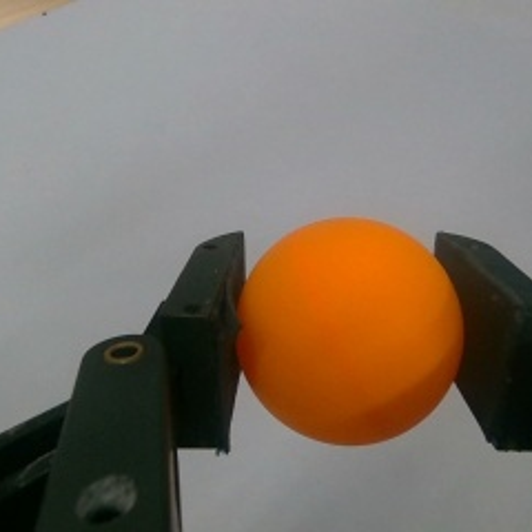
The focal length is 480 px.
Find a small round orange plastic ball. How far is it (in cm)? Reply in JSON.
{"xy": [351, 338], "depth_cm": 7.8}
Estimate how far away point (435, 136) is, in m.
0.301
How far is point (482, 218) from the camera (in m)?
0.270
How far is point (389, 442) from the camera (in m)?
0.201
